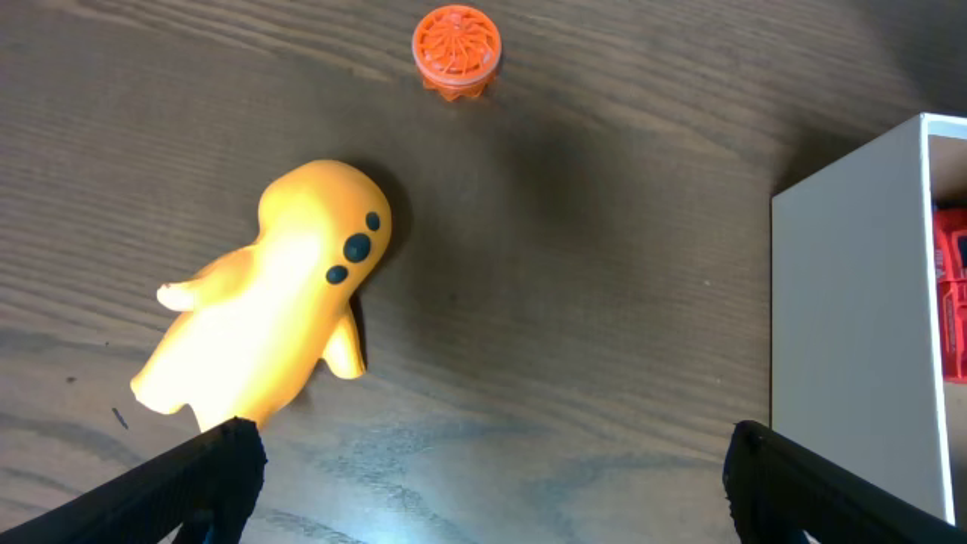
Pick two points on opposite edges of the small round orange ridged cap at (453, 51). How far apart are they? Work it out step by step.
True size ≈ 5.1 cm
Opposite edges: (414, 58), (500, 44)
Size in the image = sqrt((500 - 414)^2 + (58 - 44)^2) = 87 px
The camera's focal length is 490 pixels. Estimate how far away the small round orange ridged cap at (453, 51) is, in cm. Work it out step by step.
Depth = focal length * true size / size in the image = 490 * 5.1 / 87 = 28.7 cm
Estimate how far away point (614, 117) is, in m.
0.31
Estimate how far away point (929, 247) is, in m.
0.19
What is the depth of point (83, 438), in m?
0.25
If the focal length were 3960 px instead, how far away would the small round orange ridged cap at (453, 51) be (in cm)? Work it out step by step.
Depth = focal length * true size / size in the image = 3960 * 5.1 / 87 = 232.1 cm
